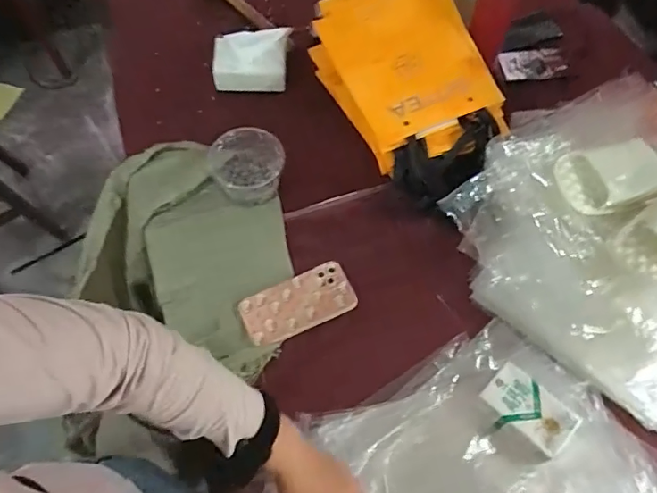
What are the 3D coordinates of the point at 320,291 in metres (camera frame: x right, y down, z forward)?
(-0.012, 0.066, 0.726)

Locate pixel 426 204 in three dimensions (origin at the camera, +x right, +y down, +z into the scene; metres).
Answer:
(0.152, -0.066, 0.774)

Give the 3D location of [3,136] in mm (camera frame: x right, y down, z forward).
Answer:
(-1001, -339, 1536)

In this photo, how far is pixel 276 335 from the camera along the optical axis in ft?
2.287

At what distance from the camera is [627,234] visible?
695 millimetres

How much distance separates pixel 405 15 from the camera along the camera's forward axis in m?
0.815

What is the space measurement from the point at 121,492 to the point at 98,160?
1467 mm

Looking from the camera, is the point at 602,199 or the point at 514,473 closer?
the point at 514,473

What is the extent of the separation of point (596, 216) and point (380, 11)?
18.48 inches

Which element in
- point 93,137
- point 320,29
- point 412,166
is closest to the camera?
point 412,166

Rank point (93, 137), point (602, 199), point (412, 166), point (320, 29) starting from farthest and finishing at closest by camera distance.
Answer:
point (93, 137) → point (320, 29) → point (412, 166) → point (602, 199)

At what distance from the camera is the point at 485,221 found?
733 millimetres

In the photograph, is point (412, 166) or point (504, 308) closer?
point (504, 308)

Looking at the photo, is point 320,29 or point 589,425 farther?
point 320,29

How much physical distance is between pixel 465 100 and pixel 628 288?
0.349m

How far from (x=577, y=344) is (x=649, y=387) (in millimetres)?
91

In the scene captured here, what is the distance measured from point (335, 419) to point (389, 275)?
22.7cm

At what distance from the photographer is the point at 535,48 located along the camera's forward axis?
92.3 cm

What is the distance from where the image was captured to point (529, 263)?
709 mm

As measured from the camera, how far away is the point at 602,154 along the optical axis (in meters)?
0.731

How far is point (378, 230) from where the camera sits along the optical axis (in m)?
0.775

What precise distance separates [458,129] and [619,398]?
428mm

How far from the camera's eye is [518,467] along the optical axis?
1.950ft
